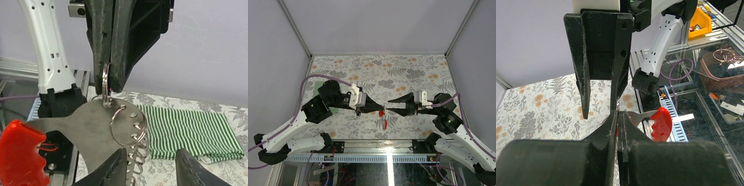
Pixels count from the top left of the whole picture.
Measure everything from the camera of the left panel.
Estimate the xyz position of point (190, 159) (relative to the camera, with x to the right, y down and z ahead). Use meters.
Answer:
(0.032, 0.032, 0.118)

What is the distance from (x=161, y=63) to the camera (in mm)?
848

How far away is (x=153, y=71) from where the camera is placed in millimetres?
867

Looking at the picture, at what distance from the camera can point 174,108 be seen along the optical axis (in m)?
0.794

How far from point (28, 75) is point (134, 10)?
707mm

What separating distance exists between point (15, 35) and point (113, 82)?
739 millimetres

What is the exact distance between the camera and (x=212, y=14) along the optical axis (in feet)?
2.472

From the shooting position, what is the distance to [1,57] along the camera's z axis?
83.5cm

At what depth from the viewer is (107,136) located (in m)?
0.146

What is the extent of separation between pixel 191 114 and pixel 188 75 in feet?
0.539

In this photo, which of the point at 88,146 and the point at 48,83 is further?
the point at 48,83

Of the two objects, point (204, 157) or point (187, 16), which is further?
point (187, 16)

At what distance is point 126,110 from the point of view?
0.144 meters

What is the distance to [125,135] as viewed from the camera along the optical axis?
14.6 centimetres

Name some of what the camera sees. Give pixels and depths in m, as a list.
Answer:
- red plastic handle (19,161): 0.153 m
- flat silvery metal plate (81,132): 0.147 m
- green-and-white striped cloth (189,132): 0.699 m

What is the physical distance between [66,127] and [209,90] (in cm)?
83.2

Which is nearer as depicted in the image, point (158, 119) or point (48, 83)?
point (48, 83)

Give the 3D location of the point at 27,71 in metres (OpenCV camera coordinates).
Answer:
(-0.285, -0.062, 0.817)
